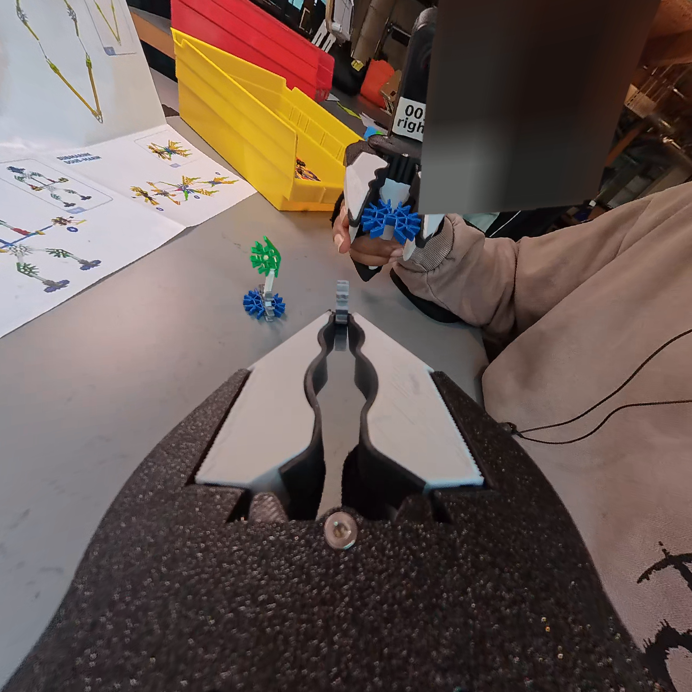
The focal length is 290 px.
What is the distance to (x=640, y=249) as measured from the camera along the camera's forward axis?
0.925 feet

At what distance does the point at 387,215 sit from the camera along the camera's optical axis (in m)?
0.186

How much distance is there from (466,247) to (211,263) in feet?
0.975

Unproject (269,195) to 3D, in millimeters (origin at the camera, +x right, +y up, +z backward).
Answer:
(-108, 214, -412)

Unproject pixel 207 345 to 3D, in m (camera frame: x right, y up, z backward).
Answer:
(-0.106, 0.000, -0.222)

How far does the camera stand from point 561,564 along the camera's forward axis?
51mm

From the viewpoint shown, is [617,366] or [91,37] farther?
[91,37]

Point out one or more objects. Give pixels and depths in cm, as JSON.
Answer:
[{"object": "small grey connector", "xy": [341, 299], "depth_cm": 14.0}, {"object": "instruction sheet", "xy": [93, 209], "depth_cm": 26.0}, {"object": "grey table", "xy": [112, 393], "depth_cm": 17.2}]

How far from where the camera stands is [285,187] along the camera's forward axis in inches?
15.19

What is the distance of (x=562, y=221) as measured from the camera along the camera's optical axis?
294.0cm

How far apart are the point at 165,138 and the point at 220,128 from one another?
77 millimetres

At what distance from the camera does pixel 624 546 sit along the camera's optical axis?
0.638 feet

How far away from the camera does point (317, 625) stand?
41 mm

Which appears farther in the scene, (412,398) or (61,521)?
(61,521)

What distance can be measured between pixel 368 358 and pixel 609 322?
0.949ft

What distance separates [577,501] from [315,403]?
0.830ft

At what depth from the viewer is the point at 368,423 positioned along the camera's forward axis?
0.078 m

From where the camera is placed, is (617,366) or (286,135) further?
(286,135)
